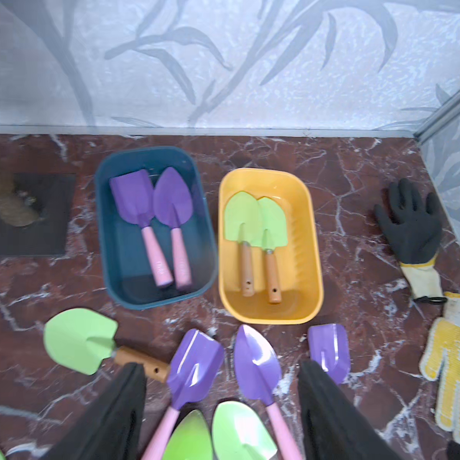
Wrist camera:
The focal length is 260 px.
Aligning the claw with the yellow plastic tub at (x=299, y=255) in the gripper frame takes 15 cm to the right and 17 cm down.
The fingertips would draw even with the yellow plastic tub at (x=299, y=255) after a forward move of 34 cm.
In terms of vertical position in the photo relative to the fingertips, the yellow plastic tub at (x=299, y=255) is further up.
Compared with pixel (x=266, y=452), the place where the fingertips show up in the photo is higher.
